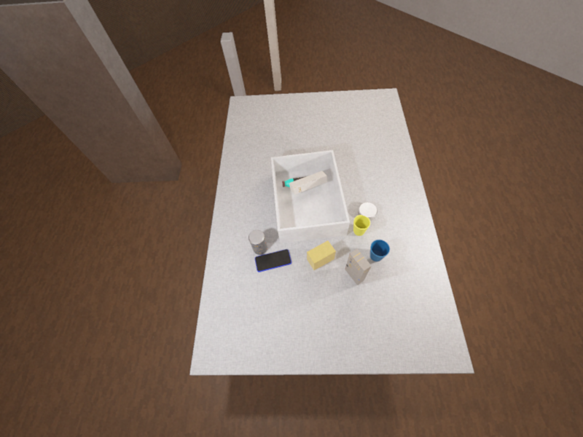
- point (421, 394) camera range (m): 1.61
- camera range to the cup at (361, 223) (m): 1.33
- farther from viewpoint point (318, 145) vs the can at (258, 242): point (318, 145)
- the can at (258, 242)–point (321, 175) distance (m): 0.45
